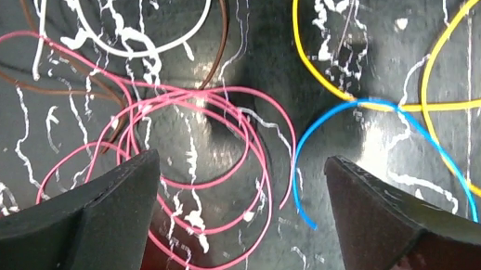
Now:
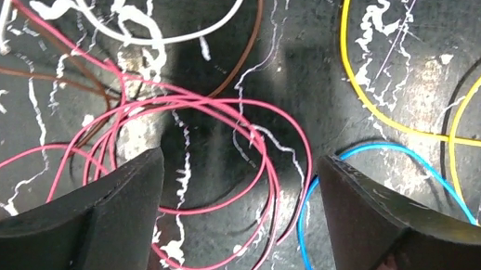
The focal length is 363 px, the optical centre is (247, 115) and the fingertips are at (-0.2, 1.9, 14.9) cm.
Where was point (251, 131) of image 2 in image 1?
[238, 113]
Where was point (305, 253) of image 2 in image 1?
[306, 215]
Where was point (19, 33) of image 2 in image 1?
[57, 63]
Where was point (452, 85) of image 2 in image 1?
[414, 46]
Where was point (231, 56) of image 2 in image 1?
[210, 53]
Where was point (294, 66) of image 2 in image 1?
[263, 53]
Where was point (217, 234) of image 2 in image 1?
[227, 202]
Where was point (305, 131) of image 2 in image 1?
[284, 107]
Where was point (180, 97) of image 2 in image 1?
[177, 93]
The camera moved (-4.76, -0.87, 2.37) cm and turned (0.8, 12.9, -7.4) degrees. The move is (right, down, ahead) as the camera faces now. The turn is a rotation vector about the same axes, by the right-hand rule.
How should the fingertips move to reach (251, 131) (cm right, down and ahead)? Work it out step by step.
In image 1: (238, 113)
Lens distortion: small
Without the rotation = (238, 113) rotated by (-0.8, -12.9, 7.4) degrees = (155, 112)
Shift in x = 155 - 251 = -96 px
Pixels from centre = 155 - 247 = -92 px
Depth = (focal length * move right - pixels from centre * move ahead) / shift = (363 * (-4.76) - (-92) * 2.37) / (-96) = (-1727.88 - (-218.04)) / (-96) = -1509.84 / (-96) = 15.7 cm
Right of the camera = (x - centre x) * depth / focal length = (251 - 247) * 15.7 / 363 = 0.2 cm
Down from the camera = (y - centre y) * depth / focal length = (131 - 115) * 15.7 / 363 = 0.7 cm
From the fingertips = (right, down, depth) - fingertips = (0.2, 0.7, 15.7) - (-0.2, 1.9, 14.9) = (0.4, -1.2, 0.8) cm
Is that point where the fingertips would close? maybe
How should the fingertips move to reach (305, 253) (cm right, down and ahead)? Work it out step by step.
In image 1: (306, 215)
Lens distortion: small
Without the rotation = (306, 215) rotated by (-0.8, -12.9, 7.4) degrees = (210, 221)
Shift in x = 210 - 305 = -95 px
Pixels from centre = 210 - 247 = -37 px
Depth = (focal length * move right - pixels from centre * move ahead) / shift = (363 * (-4.76) - (-37) * 2.37) / (-95) = (-1727.88 - (-87.69)) / (-95) = -1640.19 / (-95) = 17.3 cm
Right of the camera = (x - centre x) * depth / focal length = (305 - 247) * 17.3 / 363 = 2.8 cm
Down from the camera = (y - centre y) * depth / focal length = (253 - 115) * 17.3 / 363 = 6.6 cm
From the fingertips = (right, down, depth) - fingertips = (2.8, 6.6, 17.3) - (-0.2, 1.9, 14.9) = (3.0, 4.7, 2.4) cm
Is that point where the fingertips would close? no
